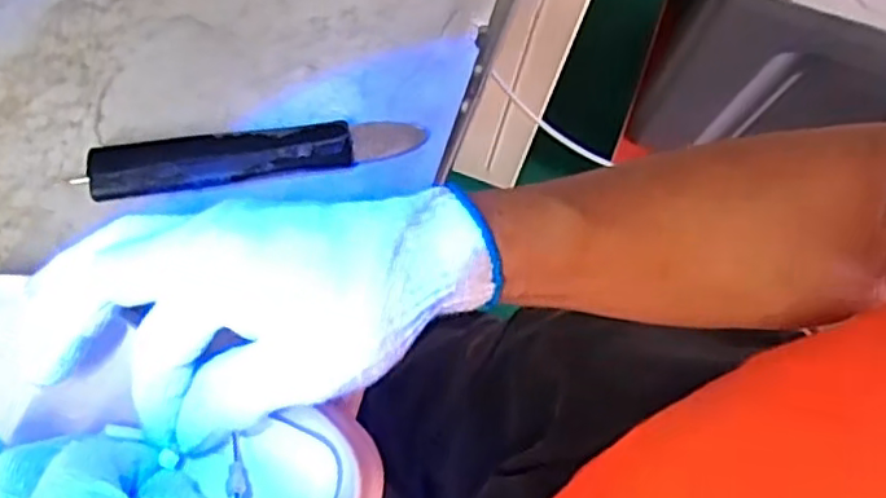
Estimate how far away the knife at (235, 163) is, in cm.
39.3
